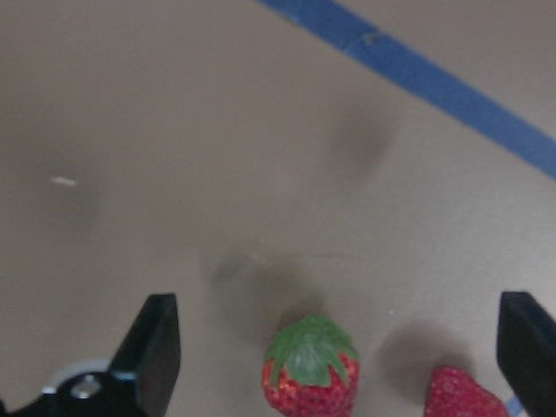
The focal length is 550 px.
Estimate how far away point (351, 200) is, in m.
0.162
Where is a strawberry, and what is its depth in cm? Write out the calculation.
Position in the image: (309, 369)
Endpoints: (269, 346), (353, 396)
Apparent size = √((353 - 269)² + (396 - 346)²) = 98 px
Actual size ≈ 2.9 cm
Depth = focal length × actual size / apparent size = 550 × 2.9 / 98 = 16.3 cm
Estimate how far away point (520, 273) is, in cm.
18.4
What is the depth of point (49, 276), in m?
0.160
